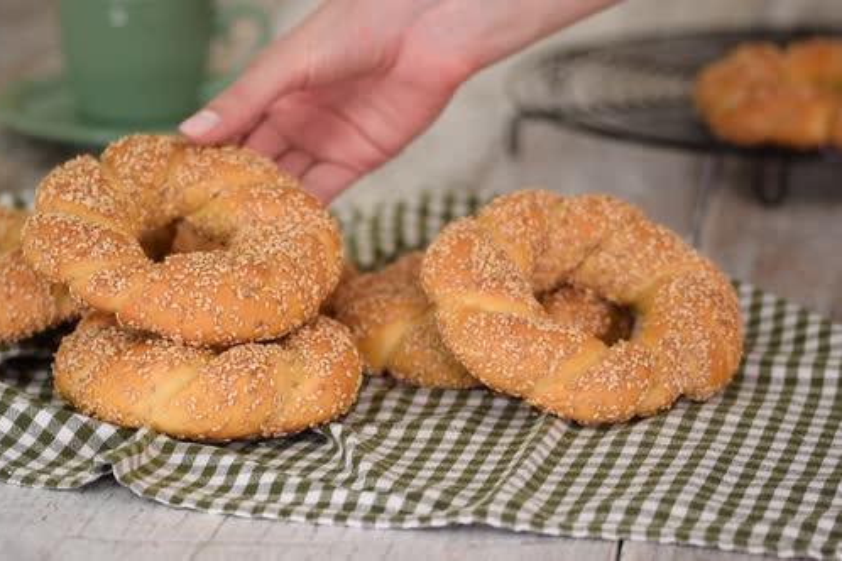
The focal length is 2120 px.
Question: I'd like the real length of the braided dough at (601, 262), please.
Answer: 119 mm

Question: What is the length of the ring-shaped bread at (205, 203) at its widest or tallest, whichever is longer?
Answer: 109 mm

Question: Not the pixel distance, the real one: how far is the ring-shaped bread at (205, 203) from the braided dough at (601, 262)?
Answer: 151 mm

